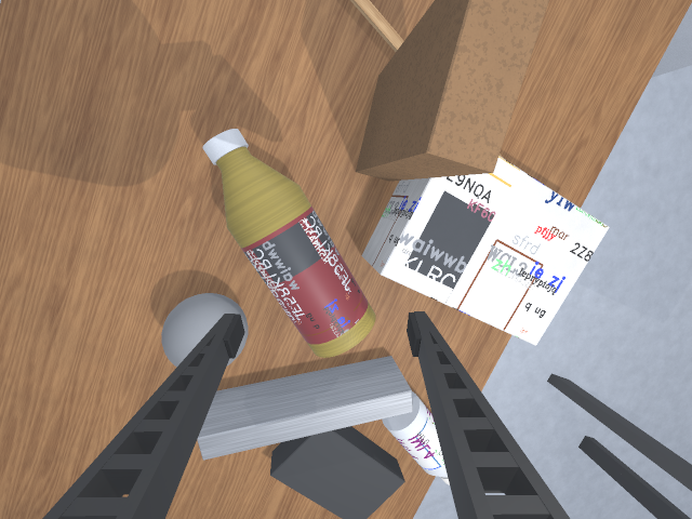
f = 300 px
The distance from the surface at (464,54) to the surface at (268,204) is 14 centimeters.
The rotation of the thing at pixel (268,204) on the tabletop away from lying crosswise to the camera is 60°.
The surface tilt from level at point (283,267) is 15°.
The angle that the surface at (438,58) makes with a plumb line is 0°.
